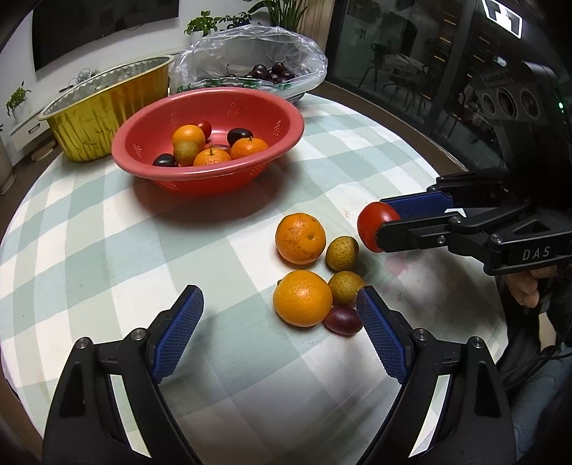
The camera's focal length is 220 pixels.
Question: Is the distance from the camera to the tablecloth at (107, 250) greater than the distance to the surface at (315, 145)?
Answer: Nope

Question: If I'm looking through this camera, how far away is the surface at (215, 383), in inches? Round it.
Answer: 4 inches

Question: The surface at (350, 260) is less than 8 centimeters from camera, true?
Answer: Nope

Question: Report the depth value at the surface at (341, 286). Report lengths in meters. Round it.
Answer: 0.14 meters

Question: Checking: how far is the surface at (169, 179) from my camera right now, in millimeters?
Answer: 130 millimeters

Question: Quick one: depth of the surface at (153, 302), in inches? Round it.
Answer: 5 inches

